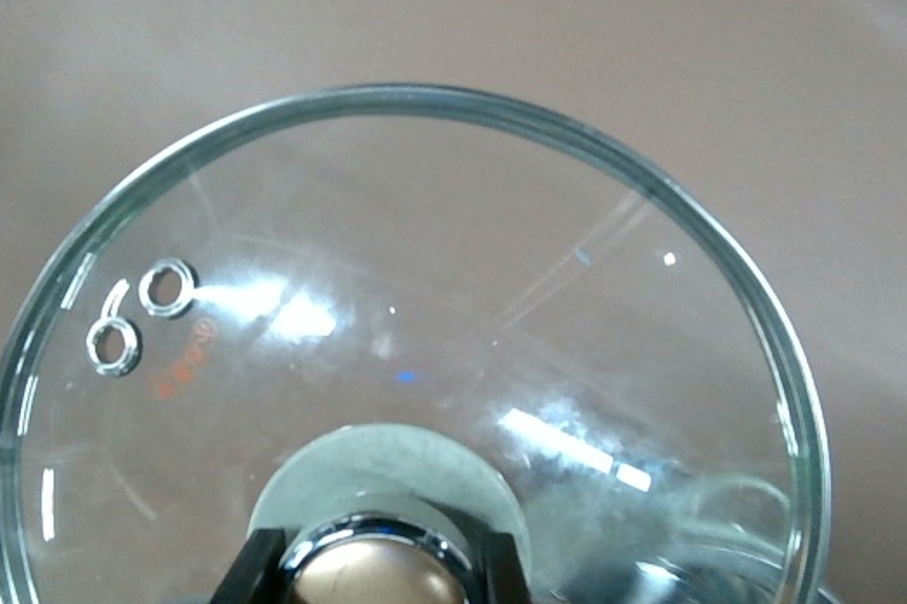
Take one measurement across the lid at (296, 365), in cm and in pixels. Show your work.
Physical size ≈ 20.9 cm
Edge pixels: (9, 343), (816, 405)
Size in pixels = √((816 − 9)² + (405 − 343)²) = 809 px
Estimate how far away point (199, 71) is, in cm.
46.8
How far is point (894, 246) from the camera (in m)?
0.446
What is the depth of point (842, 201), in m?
0.445
